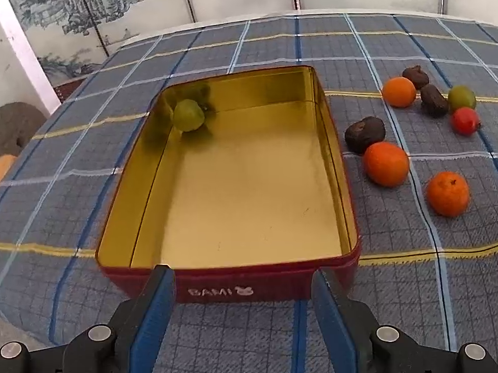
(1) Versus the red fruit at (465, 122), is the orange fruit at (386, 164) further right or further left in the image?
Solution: left
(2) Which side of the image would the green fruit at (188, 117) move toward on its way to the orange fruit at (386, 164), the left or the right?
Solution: right
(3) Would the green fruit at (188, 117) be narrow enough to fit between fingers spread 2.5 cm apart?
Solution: No
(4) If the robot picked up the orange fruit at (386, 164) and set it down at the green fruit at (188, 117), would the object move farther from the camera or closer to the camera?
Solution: farther
